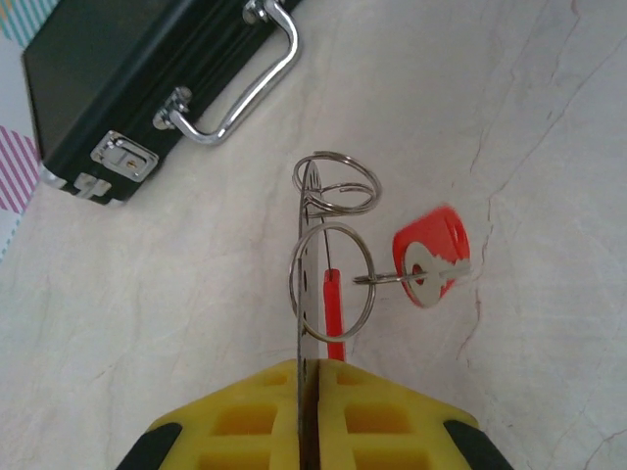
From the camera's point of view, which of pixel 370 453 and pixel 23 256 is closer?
pixel 370 453

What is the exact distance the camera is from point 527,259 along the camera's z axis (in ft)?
0.494

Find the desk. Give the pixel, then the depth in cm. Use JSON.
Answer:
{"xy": [549, 117], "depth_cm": 16.1}

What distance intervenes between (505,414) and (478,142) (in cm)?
11.4

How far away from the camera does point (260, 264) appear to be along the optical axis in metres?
0.223

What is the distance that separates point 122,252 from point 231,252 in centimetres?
11.7

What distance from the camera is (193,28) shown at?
0.242 m

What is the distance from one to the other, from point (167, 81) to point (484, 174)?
208 millimetres

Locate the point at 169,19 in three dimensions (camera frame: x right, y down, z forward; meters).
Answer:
(-0.085, -0.134, 0.235)

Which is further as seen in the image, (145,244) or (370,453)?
(145,244)

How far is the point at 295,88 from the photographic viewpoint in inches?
9.79

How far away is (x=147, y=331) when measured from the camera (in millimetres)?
259

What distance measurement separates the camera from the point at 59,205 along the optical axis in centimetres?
38.4

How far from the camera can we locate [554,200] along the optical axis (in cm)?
15.1

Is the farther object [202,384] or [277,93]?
[277,93]

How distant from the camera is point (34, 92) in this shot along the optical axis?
1.042ft

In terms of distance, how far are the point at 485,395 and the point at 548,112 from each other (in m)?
0.120

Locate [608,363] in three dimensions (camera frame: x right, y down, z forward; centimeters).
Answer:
(10.1, 4.3, 12.8)

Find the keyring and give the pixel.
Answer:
(330, 279)
